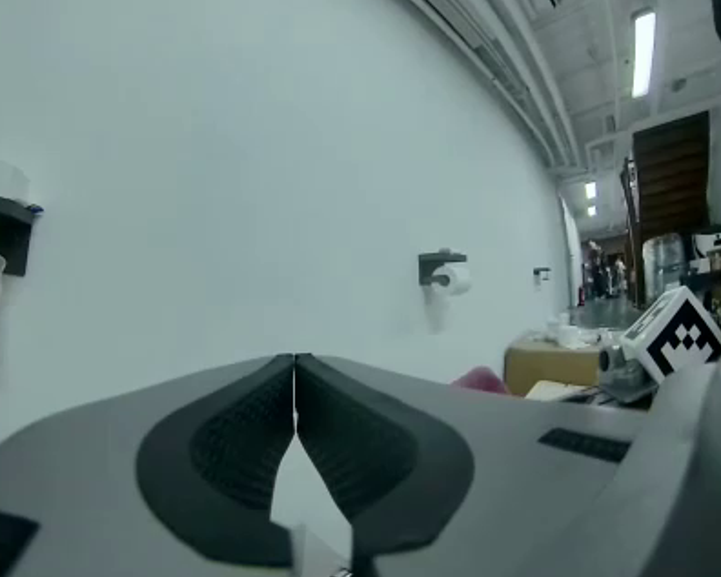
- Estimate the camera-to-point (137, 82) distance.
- approx. 30.0 centimetres
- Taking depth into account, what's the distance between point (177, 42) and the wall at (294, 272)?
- approx. 57.1 centimetres
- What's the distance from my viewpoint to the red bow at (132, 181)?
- red bow not visible
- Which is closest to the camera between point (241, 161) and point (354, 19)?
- point (241, 161)
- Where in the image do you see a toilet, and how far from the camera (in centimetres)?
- can't see any toilet
